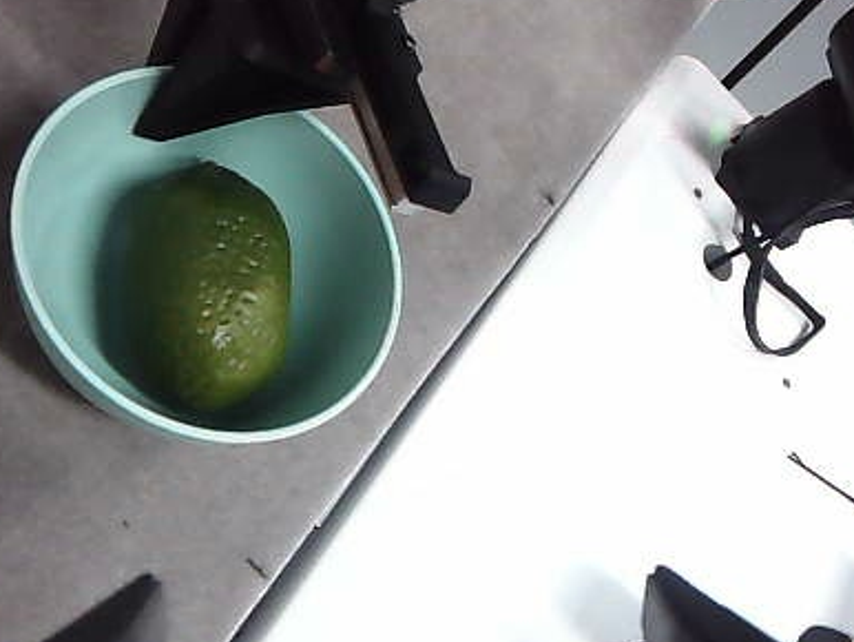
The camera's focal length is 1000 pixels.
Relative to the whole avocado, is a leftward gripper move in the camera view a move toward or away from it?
toward
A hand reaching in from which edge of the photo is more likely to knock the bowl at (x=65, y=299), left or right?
left
